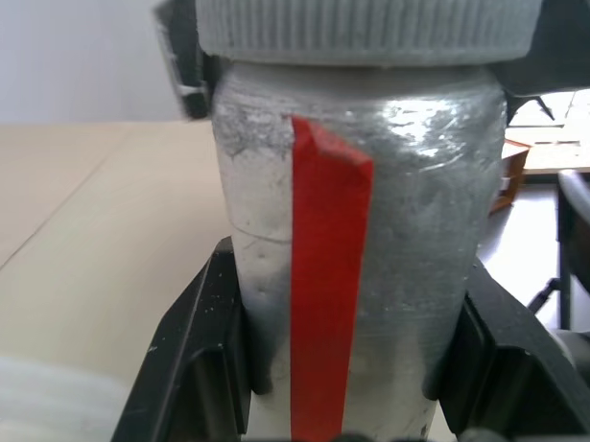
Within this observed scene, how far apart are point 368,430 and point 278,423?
1.8 centimetres

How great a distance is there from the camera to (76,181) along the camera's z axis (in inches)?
18.03

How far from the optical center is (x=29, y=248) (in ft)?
1.123

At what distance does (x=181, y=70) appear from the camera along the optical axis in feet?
0.208

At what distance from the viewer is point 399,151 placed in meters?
0.053

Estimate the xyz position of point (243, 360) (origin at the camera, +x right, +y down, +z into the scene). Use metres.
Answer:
(-0.009, 0.024, 0.066)

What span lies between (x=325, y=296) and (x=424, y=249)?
0.62 inches

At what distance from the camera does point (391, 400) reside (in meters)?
0.068

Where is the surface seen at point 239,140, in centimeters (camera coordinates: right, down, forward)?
(-0.8, -1.2, 5.8)

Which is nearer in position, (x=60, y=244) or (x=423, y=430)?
(x=423, y=430)

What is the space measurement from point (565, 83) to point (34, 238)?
0.418 meters

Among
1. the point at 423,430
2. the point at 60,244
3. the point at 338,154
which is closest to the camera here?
the point at 338,154

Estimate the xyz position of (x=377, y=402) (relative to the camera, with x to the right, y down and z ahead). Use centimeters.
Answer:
(1.5, 3.3, 6.7)

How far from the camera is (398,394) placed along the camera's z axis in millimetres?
67

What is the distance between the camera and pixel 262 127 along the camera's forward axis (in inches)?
2.22

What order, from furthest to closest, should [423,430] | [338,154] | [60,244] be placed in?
[60,244], [423,430], [338,154]

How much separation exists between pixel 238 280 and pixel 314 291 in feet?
0.062

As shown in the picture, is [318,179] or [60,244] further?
[60,244]

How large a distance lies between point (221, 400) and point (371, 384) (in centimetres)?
2.6

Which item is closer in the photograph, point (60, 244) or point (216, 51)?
point (216, 51)

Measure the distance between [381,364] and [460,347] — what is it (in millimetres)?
15

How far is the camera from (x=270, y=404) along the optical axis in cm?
7.3

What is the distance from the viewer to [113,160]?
51.0cm
